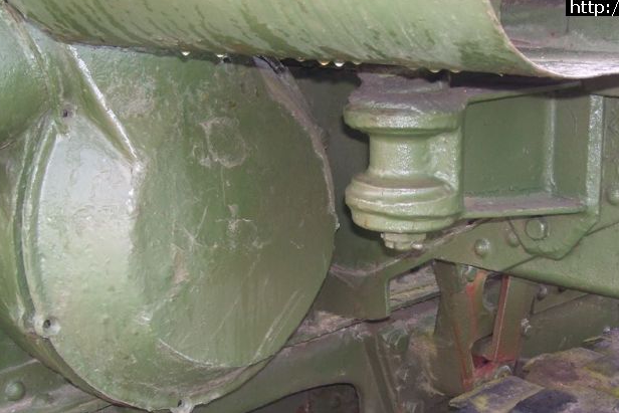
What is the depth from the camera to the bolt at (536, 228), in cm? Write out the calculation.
Edge pixels: (524, 229), (548, 229)
Actual size across the line of sight ≈ 2.9 cm
Size in the image = 548 - 524 = 24 px
Focal length ≈ 1070 px
Depth = focal length * actual size / size in the image = 1070 * 2.9 / 24 = 129.3 cm
